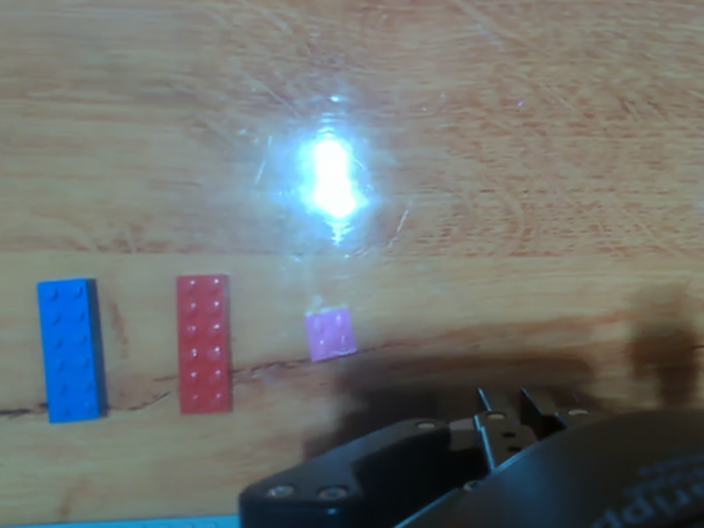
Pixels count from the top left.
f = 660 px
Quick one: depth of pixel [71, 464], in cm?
24.4

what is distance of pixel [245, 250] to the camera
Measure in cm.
24.6

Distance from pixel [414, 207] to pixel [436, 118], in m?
0.035

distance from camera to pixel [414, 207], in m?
0.247

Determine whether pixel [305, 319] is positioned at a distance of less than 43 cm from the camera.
Yes.

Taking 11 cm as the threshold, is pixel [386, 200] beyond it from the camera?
Yes.

